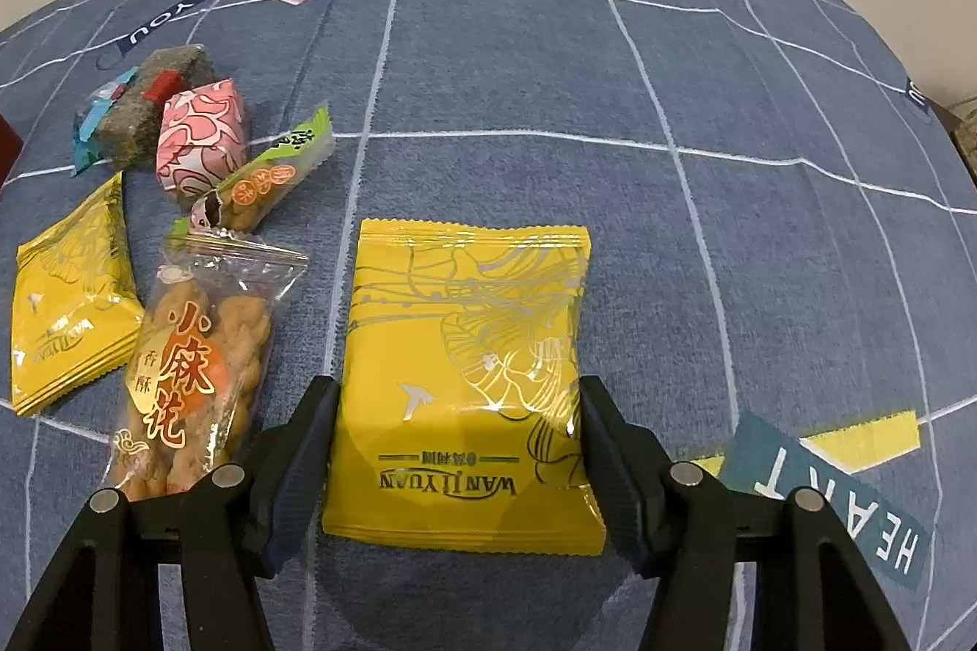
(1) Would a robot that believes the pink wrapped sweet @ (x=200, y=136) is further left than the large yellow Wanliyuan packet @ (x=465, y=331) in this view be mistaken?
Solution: no
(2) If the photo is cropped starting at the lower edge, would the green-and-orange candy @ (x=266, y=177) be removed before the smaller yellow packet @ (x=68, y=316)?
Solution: no
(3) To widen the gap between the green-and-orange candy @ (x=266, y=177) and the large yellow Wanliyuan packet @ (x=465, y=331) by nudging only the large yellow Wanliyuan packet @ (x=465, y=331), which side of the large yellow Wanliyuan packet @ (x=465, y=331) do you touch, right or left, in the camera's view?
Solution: left
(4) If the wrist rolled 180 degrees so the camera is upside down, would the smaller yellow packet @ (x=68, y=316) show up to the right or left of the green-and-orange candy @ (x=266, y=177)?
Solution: right
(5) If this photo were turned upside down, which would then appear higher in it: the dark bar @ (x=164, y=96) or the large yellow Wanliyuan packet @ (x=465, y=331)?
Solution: the large yellow Wanliyuan packet
